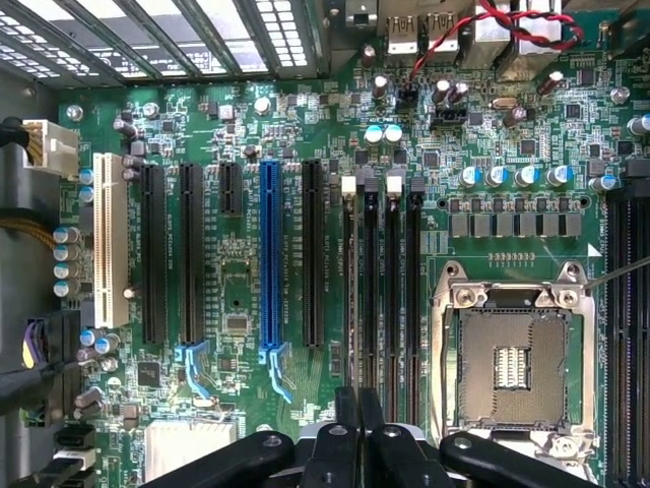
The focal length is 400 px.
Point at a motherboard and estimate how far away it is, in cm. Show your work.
Location: (289, 241)
Edge pixels: (64, 253), (617, 247)
Size in the image = √((617 − 64)² + (253 − 247)²) = 553 px
Real size ≈ 27.2 cm
Distance = focal length × real size / size in the image = 400 × 27.2 / 553 = 19.7 cm
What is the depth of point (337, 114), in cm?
19.9
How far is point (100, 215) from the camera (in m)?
0.194
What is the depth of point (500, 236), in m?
0.190
